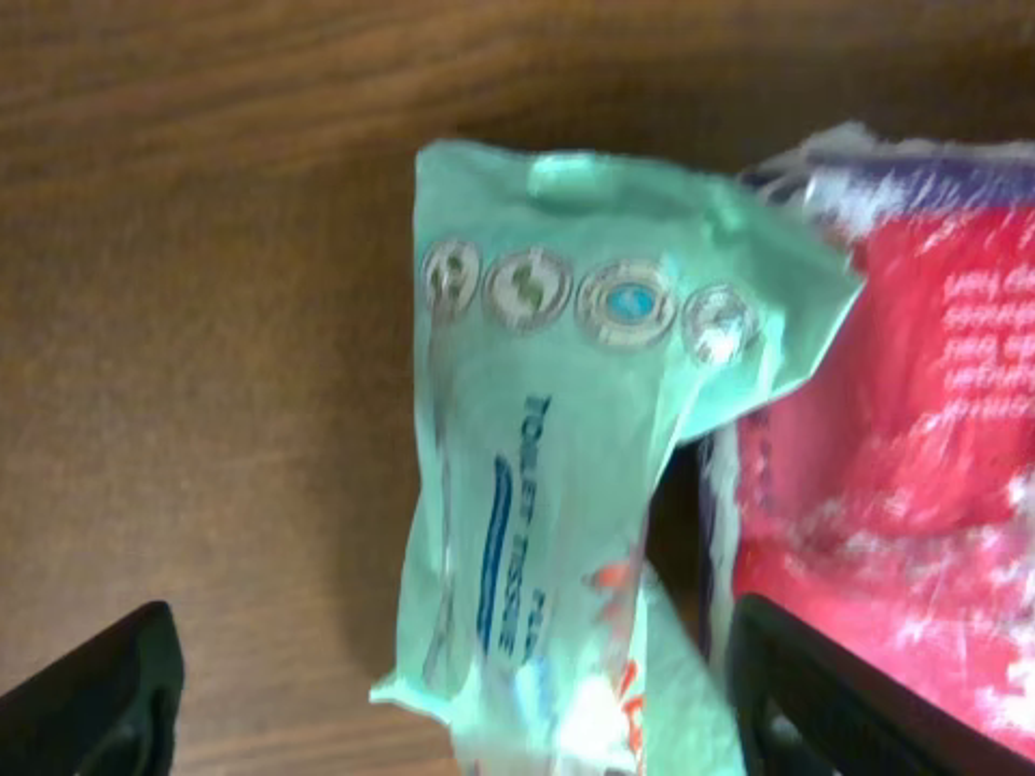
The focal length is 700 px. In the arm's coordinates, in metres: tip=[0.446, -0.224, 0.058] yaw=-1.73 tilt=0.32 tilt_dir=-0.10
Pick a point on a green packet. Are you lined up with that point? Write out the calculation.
Green packet: at (632, 302)
Where the gripper would land: (456, 585)
Gap right in the picture ≈ 0.025 m
Gap up in the picture ≈ 0.045 m
Picture right, in the arm's axes = (cos(yaw), sin(yaw)) = (cos(-1.73), sin(-1.73)) = (-0.159, -0.987)
Picture up, in the arm's axes = (-sin(yaw), cos(yaw)) = (0.987, -0.159)
Move = gap right * picture right + gap up * picture up = 0.025 * (-0.159, -0.987) + 0.045 * (0.987, -0.159) = (0.040, -0.032) m
New position = tip + move = (0.446, -0.224) + (0.040, -0.032) = (0.486, -0.256) m
Length of the move = sqrt(0.040^2 + (-0.032)^2) = 0.051 m
Lined up (within 0.02 m)? 0.051 >= 0.02, so no
